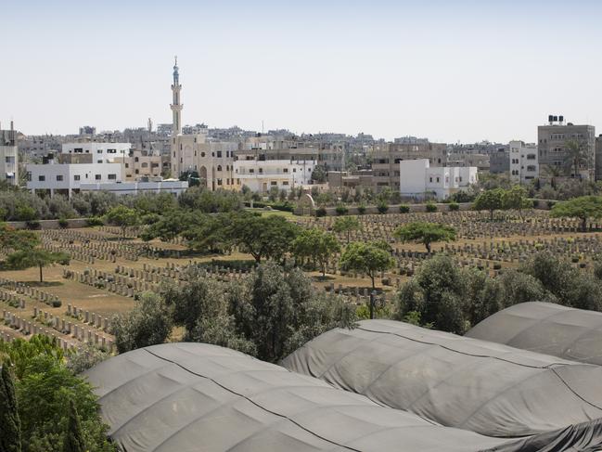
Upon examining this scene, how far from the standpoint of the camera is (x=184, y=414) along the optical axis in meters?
17.6

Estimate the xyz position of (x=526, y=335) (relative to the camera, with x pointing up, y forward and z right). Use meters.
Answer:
(-3.06, 25.02, 6.31)

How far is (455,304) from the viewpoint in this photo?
1097 inches

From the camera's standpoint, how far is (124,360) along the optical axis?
2089 centimetres

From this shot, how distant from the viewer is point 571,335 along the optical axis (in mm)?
24328

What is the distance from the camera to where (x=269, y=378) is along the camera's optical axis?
1927 cm

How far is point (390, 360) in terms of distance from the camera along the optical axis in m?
21.5

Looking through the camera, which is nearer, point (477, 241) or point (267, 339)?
point (267, 339)

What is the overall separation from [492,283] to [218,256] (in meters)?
34.7

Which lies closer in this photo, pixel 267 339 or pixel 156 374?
pixel 156 374

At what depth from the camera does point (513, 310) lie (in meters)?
26.8

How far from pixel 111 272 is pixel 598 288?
32474 mm

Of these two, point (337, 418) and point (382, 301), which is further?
point (382, 301)

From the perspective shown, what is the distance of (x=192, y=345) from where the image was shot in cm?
2212

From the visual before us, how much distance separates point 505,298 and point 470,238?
42.4 metres

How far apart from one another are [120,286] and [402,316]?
22897mm

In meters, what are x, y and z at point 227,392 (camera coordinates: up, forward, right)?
(-3.38, 18.19, -1.49)

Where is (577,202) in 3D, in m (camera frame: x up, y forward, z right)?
(2.00, 77.25, 23.88)

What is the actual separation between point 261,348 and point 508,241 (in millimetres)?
46826

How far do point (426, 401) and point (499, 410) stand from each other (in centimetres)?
189

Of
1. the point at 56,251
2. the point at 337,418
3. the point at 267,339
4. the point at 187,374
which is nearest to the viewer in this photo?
the point at 337,418

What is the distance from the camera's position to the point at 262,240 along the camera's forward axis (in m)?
54.6

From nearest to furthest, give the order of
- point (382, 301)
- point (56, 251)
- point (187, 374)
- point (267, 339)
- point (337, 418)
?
point (337, 418) → point (187, 374) → point (267, 339) → point (382, 301) → point (56, 251)
